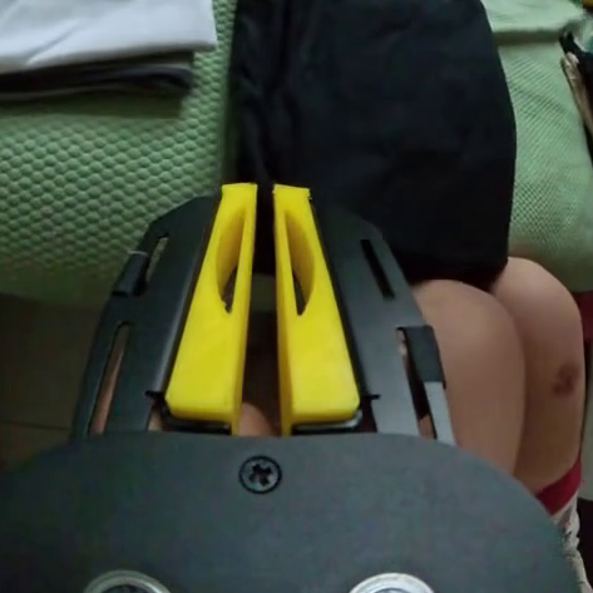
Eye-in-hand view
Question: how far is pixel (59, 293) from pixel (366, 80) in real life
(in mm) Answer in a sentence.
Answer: The vector from pixel (366, 80) to pixel (59, 293) has a length of 298 mm.

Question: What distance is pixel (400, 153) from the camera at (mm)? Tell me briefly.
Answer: Pixel (400, 153) appears at a camera distance of 266 mm.

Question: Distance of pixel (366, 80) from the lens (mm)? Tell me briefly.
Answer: The camera's distance to pixel (366, 80) comes out to 253 mm.

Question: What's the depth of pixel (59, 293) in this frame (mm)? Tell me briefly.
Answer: Pixel (59, 293) lies at roughly 225 mm from the camera.

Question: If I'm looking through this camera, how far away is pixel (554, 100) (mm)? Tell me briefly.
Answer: The camera is separated from pixel (554, 100) by 434 mm.

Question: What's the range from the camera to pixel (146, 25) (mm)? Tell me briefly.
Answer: The depth at pixel (146, 25) is 166 mm.

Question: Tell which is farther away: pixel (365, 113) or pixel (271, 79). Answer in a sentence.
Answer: Between pixel (365, 113) and pixel (271, 79), the greater distance from the camera belongs to pixel (365, 113).

